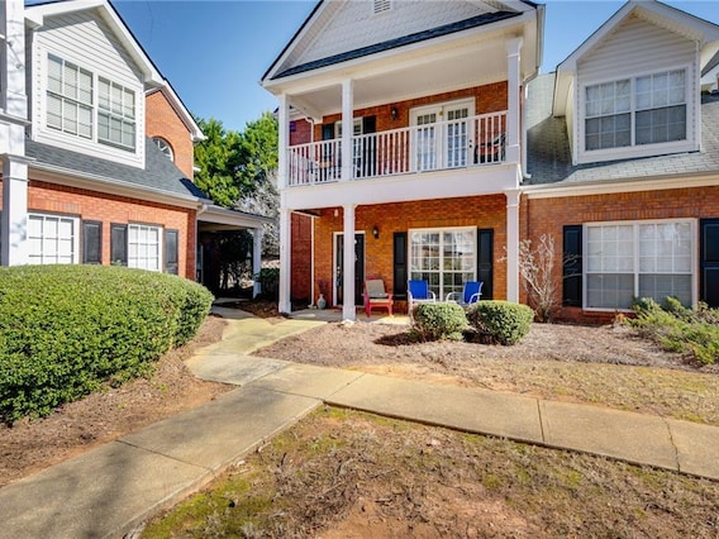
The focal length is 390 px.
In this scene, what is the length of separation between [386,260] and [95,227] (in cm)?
750

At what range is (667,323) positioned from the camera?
7.41 m

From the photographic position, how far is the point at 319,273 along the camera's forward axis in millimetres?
12835

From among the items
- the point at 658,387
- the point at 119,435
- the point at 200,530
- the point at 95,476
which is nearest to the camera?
the point at 200,530

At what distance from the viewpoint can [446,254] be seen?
11.2 meters

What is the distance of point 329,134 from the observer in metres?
12.8

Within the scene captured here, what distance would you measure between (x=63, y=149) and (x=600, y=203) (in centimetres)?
1249

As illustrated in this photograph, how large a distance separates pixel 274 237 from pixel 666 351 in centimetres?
1939

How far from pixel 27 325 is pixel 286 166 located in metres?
8.02

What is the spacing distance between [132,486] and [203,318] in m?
4.15

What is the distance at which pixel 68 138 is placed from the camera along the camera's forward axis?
29.2 ft

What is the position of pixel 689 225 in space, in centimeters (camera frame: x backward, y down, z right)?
(-886, -98, 739)

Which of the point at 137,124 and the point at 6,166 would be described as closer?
the point at 6,166

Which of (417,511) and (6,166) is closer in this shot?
(417,511)

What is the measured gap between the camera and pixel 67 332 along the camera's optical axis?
156 inches

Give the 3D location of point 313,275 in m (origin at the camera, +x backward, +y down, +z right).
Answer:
(-12.93, 0.19, -1.54)

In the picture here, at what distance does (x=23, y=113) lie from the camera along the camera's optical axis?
6.26 metres

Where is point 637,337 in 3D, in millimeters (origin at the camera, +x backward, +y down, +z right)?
(-7804, 1344, 5498)

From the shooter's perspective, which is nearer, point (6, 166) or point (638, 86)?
point (6, 166)

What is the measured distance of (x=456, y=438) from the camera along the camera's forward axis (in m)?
3.56

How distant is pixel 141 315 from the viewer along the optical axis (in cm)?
486

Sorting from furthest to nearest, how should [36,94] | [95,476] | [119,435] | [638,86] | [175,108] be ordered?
1. [175,108]
2. [638,86]
3. [36,94]
4. [119,435]
5. [95,476]

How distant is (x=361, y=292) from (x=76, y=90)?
886 cm
